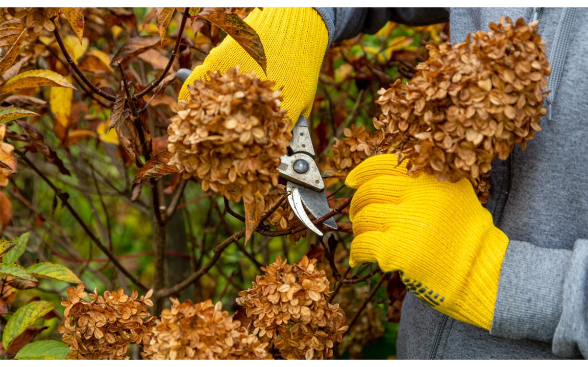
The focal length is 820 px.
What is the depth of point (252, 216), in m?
0.713
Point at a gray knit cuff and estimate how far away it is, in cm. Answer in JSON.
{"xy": [529, 292], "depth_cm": 69.4}
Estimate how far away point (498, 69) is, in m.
0.645
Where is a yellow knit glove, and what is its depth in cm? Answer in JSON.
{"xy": [428, 237], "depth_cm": 69.9}
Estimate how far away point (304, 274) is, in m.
0.755
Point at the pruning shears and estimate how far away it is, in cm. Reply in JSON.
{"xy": [299, 174], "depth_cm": 78.0}
